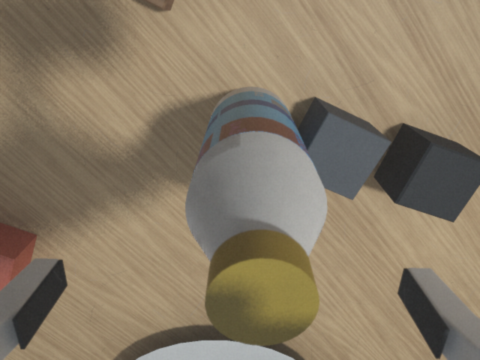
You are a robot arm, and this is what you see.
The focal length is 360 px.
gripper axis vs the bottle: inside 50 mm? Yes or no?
Yes
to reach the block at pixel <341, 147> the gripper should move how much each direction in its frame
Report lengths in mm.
58 mm right, 7 mm up and 104 mm forward to reach the block at pixel <341, 147>.
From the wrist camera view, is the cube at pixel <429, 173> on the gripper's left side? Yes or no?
No
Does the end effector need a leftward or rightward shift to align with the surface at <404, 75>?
Pretty sure it's right.
